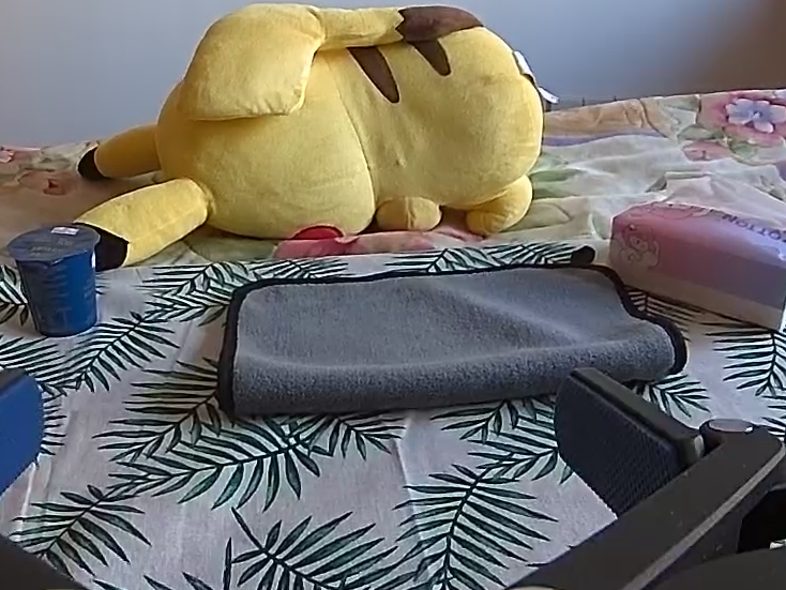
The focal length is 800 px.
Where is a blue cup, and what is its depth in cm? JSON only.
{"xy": [57, 281], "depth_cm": 53.4}
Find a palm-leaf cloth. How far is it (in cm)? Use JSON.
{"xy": [298, 479], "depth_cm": 39.8}
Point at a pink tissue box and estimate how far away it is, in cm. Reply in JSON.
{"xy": [710, 259], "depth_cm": 52.8}
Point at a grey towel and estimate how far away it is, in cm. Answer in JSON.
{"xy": [437, 334], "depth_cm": 51.8}
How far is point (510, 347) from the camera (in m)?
0.489
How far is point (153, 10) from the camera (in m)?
1.713
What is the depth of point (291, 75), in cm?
71.8
